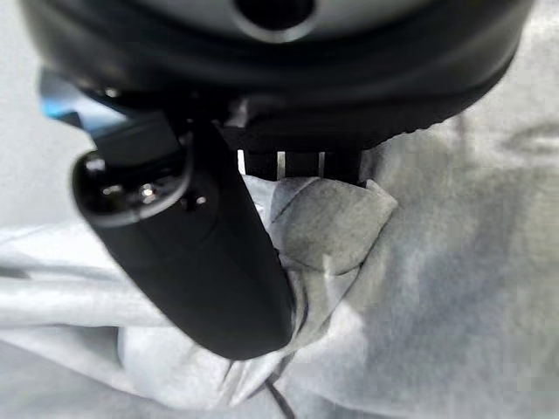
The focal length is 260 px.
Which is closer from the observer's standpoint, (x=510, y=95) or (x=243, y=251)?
(x=243, y=251)

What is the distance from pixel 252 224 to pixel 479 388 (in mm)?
84

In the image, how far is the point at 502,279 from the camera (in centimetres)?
9.2

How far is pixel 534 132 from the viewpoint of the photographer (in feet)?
0.378

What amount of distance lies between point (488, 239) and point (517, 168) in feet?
0.122

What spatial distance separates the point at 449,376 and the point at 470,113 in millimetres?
111

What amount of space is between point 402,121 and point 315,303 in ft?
0.219

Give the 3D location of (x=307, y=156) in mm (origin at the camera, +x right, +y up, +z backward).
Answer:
(11, 25, -105)

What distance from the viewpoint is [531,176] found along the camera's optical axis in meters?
0.108

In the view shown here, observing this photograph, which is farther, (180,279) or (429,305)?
(429,305)

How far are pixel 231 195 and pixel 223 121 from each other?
18mm

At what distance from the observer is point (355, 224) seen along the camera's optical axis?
0.329 ft

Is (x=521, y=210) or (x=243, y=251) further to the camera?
(x=521, y=210)

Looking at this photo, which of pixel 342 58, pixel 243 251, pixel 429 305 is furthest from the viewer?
pixel 429 305

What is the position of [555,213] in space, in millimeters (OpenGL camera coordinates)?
(103, 2, -96)

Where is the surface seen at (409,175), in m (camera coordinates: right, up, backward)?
(0.057, 0.019, -0.115)

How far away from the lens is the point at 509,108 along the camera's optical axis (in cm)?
11.9

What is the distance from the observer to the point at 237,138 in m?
0.078

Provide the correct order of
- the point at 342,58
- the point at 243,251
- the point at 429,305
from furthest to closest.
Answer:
1. the point at 429,305
2. the point at 243,251
3. the point at 342,58

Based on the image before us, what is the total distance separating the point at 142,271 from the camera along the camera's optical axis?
6.7 centimetres

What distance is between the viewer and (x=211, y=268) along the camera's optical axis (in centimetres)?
7.0

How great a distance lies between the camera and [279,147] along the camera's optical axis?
0.286 feet

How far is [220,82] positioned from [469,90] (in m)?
0.059
